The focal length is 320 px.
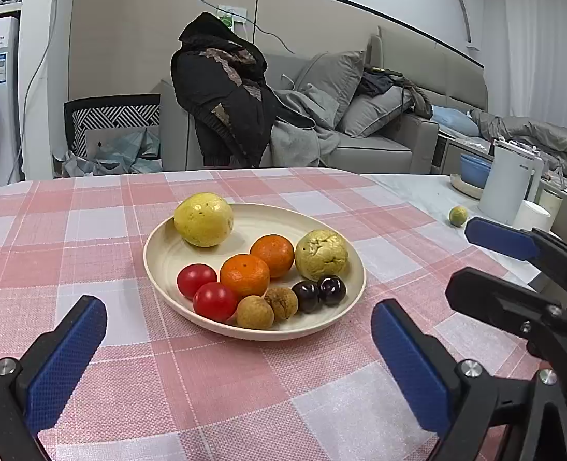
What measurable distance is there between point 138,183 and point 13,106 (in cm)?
89.1

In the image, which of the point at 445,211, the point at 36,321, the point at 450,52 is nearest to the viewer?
the point at 36,321

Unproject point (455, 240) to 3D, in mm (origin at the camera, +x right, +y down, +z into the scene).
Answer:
(258, 19, 424)

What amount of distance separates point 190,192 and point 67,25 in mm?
1321

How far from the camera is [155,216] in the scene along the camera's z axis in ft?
1.16

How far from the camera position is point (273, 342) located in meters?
0.22

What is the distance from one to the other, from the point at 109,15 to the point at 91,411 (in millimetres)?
1699

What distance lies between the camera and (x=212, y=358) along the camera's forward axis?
19.9 centimetres

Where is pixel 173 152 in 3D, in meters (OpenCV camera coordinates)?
(-0.465, -0.330, 1.264)

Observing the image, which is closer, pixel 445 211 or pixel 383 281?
pixel 383 281

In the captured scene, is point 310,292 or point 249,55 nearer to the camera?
point 310,292

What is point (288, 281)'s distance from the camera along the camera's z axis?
0.28 m

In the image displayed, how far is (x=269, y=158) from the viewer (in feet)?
3.74

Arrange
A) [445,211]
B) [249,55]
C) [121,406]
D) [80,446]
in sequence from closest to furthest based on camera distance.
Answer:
1. [80,446]
2. [121,406]
3. [445,211]
4. [249,55]

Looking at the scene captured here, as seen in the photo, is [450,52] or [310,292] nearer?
[310,292]

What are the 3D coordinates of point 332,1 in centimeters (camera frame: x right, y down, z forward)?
(37.3, -144.5, 163.8)

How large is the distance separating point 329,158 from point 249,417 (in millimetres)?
1174

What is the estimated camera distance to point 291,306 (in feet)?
0.75

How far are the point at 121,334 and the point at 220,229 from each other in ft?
0.43

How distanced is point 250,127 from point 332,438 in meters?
0.92

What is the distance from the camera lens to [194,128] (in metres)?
0.94

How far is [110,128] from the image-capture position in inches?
54.56

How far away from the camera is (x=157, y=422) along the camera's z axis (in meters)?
0.15
